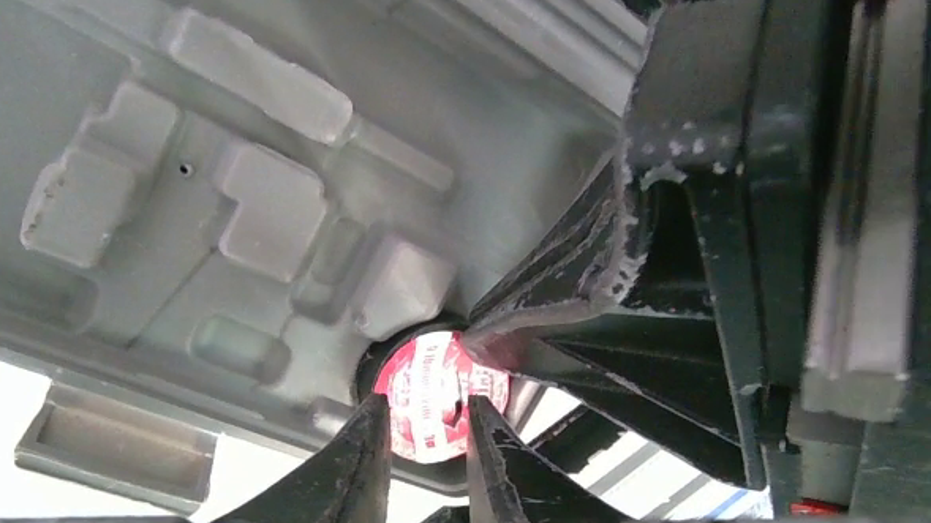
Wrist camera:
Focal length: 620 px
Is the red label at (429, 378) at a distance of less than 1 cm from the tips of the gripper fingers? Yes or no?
No.
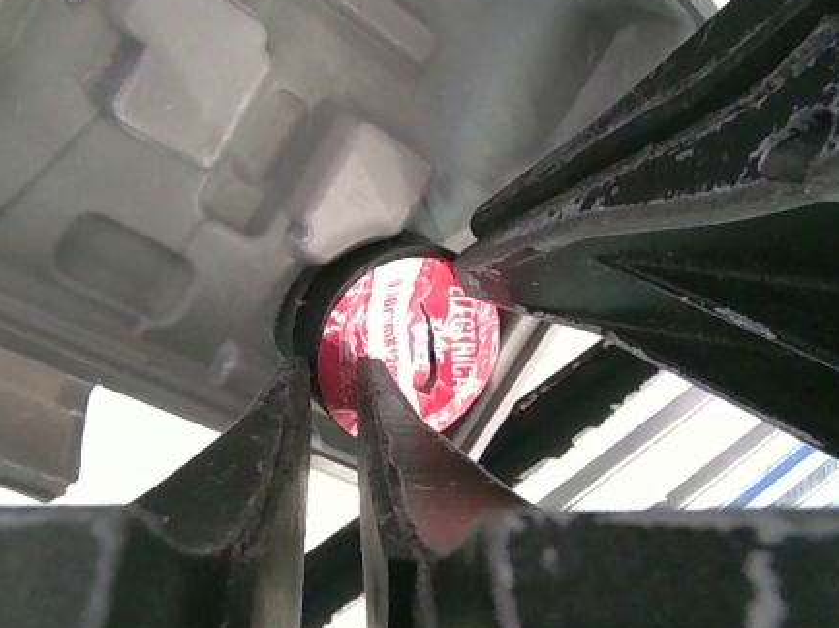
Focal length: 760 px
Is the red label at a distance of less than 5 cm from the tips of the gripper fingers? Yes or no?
Yes.
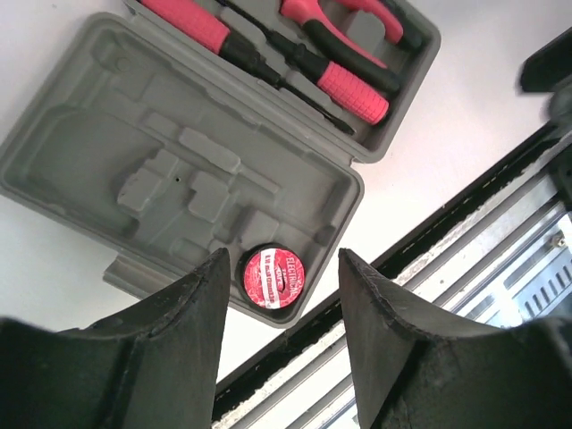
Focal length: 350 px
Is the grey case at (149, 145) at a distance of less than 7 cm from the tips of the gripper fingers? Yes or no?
No.
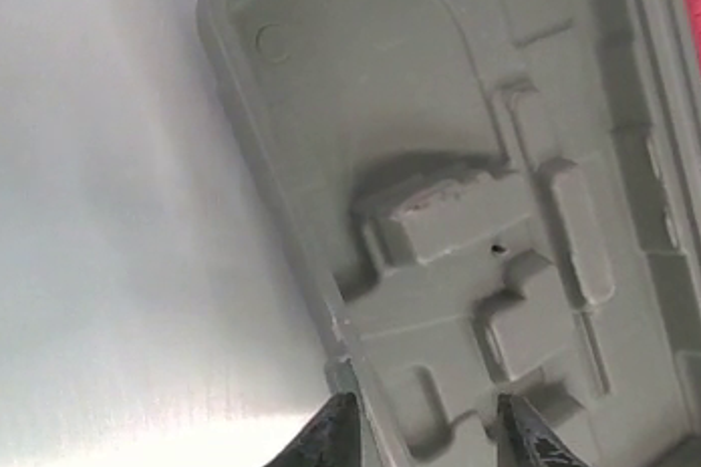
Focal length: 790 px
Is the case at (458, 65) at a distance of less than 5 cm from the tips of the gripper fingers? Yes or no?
No.
